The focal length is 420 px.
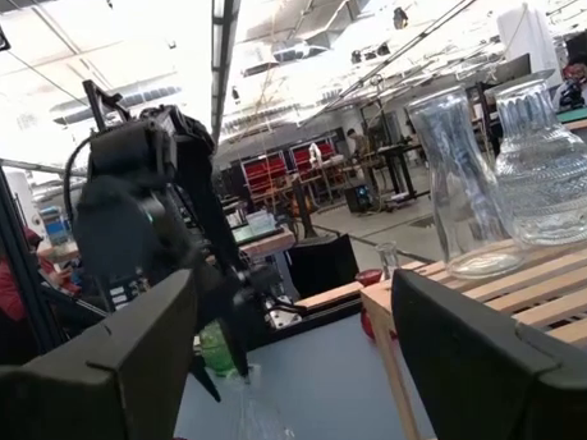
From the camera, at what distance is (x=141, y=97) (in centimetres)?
474.0

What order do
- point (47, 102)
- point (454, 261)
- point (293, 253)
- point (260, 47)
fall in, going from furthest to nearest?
point (260, 47) → point (47, 102) → point (293, 253) → point (454, 261)

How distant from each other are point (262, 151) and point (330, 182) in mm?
983

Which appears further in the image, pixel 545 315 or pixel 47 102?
pixel 47 102

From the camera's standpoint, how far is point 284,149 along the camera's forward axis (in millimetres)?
5379

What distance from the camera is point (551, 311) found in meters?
0.251

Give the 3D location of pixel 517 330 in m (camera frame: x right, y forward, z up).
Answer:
(0.038, 0.074, -0.019)

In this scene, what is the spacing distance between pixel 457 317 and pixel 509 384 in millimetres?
15

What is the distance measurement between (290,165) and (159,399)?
17.646 ft

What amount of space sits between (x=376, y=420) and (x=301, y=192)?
5003mm

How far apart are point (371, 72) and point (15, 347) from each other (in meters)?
4.850

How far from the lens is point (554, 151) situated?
0.340m

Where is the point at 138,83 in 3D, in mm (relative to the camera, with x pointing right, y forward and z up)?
(-1842, 4759, 1619)

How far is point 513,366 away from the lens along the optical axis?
0.066 m

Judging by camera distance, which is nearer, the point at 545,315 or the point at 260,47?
the point at 545,315

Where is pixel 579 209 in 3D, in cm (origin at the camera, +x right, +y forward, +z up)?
(21.9, 34.0, 0.8)

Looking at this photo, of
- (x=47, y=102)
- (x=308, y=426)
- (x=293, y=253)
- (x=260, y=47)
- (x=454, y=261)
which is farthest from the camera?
(x=260, y=47)

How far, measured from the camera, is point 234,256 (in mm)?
702

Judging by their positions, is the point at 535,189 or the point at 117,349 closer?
the point at 117,349

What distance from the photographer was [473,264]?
340mm

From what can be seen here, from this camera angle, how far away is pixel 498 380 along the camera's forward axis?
0.070 meters

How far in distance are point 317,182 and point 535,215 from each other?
5.203 m

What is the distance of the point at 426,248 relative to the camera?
163.32 inches
